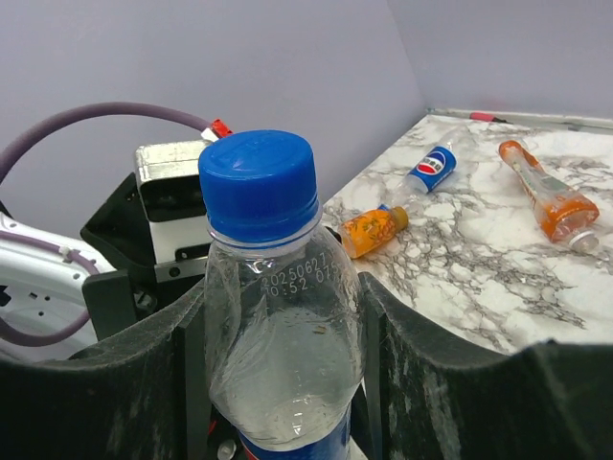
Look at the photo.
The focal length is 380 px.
Question: Identify the one closer to the camera: pixel (106, 195) or pixel (421, 283).
Answer: pixel (421, 283)

Question: Identify the one closer to the camera: pixel (268, 58) or pixel (564, 333).
Answer: pixel (564, 333)

Question: Identify the one closer to the camera: pixel (578, 93) or pixel (128, 198).
Answer: pixel (128, 198)

Question: Estimate the distance between the camera and pixel (506, 129). A rough figure will do.
Answer: about 73 centimetres

Question: How far is it from pixel (268, 58) over to pixel (564, 333)? A rough figure will do.
Answer: about 67 centimetres

